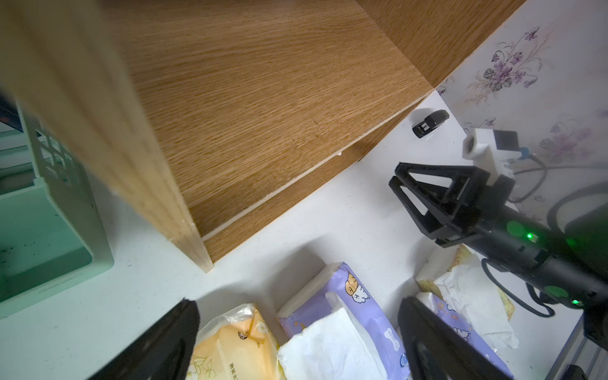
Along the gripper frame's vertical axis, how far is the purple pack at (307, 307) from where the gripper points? 128 mm down.
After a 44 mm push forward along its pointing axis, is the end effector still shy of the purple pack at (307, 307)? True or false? True.
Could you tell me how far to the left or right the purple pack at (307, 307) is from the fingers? 7 mm right.
